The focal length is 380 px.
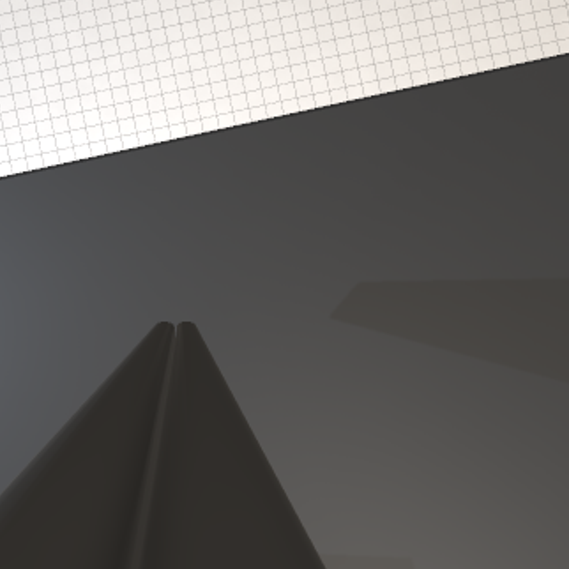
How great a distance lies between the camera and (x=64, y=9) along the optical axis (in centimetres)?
76.7

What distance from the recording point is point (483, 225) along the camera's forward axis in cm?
16.4

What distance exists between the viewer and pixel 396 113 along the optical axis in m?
0.16

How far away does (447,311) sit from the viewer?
0.16 m

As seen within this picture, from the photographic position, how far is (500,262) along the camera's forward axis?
166 millimetres

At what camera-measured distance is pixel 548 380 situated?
172 mm

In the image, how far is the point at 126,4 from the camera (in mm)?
794

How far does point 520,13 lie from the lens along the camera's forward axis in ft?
3.17
